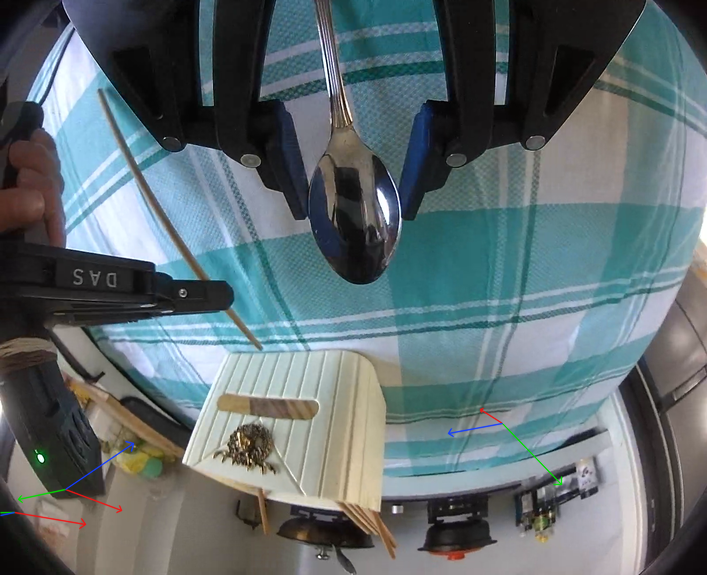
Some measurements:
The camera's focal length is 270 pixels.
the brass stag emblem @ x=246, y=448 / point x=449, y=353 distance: 178 millimetres.
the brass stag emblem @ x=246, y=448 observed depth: 159 millimetres.
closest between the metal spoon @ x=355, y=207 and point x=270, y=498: The metal spoon @ x=355, y=207.
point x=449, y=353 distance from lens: 216 millimetres.
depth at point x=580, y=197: 121 millimetres.
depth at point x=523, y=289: 167 millimetres.
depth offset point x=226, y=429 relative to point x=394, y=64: 81 millimetres.
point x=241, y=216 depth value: 155 millimetres.
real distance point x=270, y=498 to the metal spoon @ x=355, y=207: 311 millimetres.
